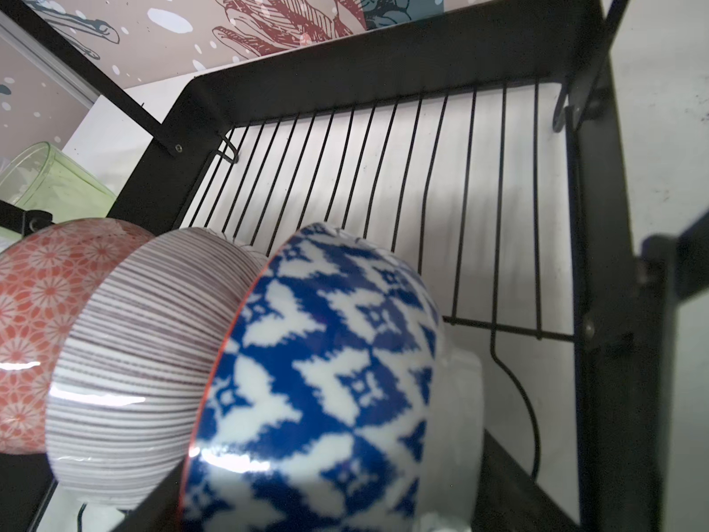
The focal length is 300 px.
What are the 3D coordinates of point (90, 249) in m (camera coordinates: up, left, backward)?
(0.007, 0.123, -0.135)

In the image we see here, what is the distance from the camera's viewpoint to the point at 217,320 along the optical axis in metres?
0.10

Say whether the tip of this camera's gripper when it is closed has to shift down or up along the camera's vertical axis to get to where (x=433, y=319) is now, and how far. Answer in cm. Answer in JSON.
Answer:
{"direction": "up", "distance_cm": 3.5}

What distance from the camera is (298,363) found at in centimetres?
6.3

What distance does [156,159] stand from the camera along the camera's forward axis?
22.8 centimetres

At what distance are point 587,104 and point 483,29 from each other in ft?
0.26

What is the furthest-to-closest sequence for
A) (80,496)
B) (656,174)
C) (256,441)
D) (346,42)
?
(346,42), (656,174), (80,496), (256,441)

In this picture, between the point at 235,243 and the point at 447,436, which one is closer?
the point at 447,436

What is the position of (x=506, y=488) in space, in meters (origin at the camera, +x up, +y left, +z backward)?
(-0.046, -0.033, -0.067)

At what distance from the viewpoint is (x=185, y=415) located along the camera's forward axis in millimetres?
94

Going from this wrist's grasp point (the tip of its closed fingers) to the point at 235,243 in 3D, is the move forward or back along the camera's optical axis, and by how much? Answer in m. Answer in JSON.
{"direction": "forward", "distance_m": 0.038}

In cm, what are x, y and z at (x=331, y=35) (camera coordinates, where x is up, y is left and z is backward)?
(26.8, 2.9, -36.5)

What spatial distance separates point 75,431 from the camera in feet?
0.28

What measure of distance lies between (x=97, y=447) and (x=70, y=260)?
8.1 cm

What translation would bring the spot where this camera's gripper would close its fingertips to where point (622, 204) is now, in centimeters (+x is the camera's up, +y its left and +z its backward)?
(6.8, -9.3, -0.6)

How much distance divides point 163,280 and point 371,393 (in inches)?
3.18

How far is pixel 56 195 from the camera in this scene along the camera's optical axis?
0.24 metres

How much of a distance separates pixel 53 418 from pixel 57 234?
8.9 cm

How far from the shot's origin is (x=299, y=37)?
1.242 feet

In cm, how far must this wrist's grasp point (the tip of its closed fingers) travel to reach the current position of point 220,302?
5.9

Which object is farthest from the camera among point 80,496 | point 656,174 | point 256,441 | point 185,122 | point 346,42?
point 185,122

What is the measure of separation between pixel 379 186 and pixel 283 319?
150 mm

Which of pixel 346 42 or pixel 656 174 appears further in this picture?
pixel 346 42

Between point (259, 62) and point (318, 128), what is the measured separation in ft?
0.20

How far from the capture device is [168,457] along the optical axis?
0.310 feet

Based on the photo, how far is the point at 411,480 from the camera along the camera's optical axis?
64mm

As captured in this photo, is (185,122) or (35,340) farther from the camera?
(185,122)
